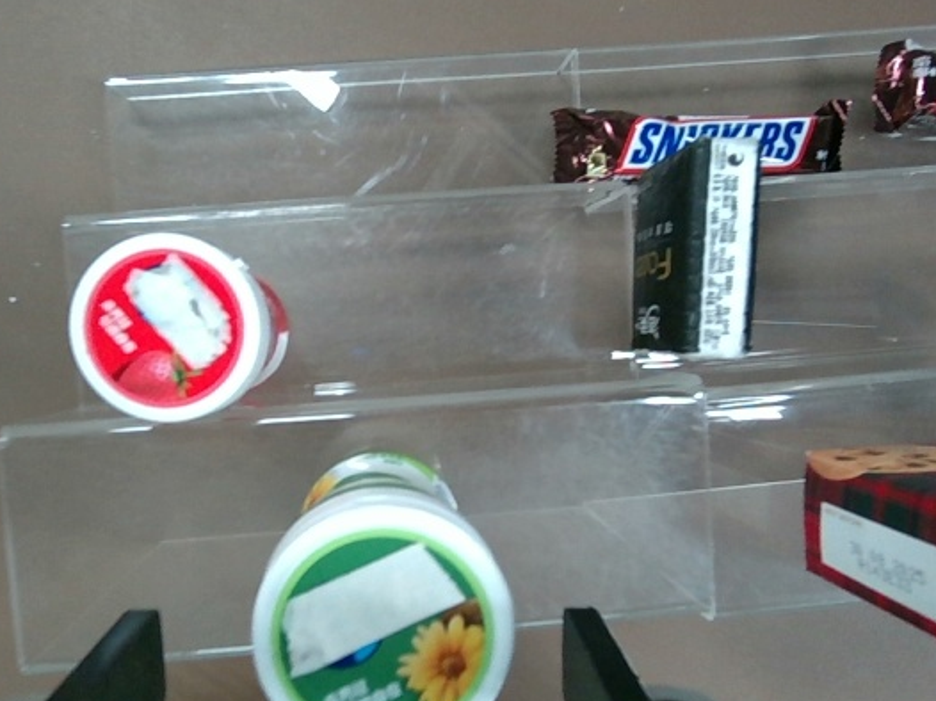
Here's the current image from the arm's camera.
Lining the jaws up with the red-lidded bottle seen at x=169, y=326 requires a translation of 5.8 cm left and 6.4 cm up.
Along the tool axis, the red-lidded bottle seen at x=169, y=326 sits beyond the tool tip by 4.7 cm.
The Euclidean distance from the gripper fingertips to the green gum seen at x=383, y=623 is 1.7 cm.
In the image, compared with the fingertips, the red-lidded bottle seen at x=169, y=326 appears higher.
